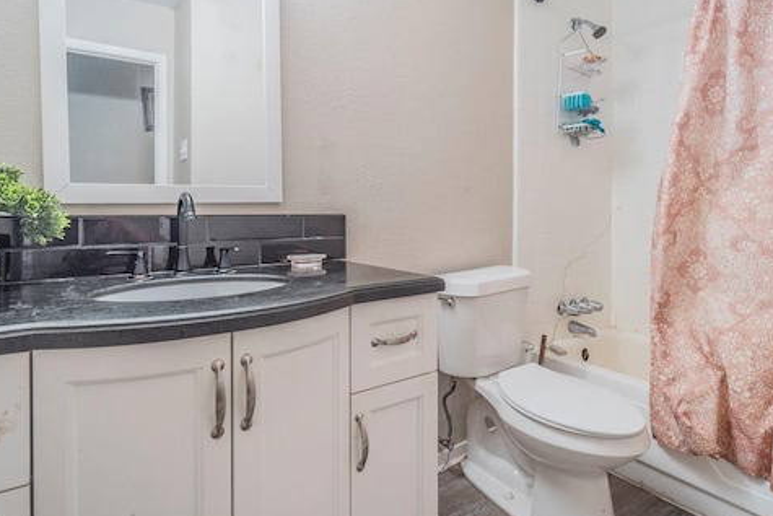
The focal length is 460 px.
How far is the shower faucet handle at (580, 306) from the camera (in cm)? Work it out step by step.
Edge pixels: (556, 310), (604, 304)
Physical size ≈ 23.9 cm
Size in the image = √((604 - 556)² + (310 - 304)²) = 48 px
Distance from the camera = focal length · physical size / size in the image = 460 · 23.9 / 48 = 229.0 cm
